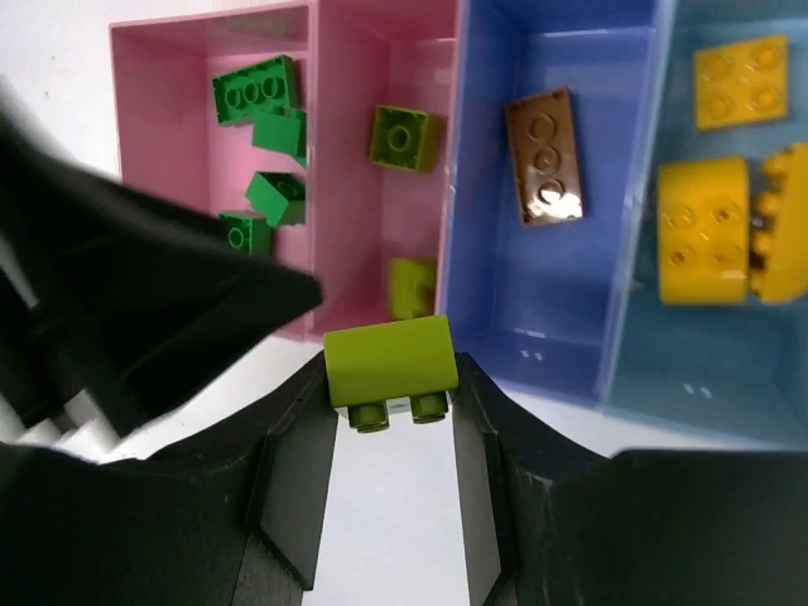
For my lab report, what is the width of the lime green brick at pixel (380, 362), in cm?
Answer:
Approx. 1.9 cm.
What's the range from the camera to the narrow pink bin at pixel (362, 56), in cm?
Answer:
Approx. 25.9 cm.
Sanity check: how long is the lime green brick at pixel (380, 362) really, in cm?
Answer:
Approx. 3.3 cm.
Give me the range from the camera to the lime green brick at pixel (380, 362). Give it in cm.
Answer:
Approx. 12.7 cm.
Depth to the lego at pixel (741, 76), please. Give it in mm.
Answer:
Approx. 202 mm.
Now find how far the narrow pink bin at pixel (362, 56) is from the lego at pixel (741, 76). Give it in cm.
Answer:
Approx. 17.6 cm.
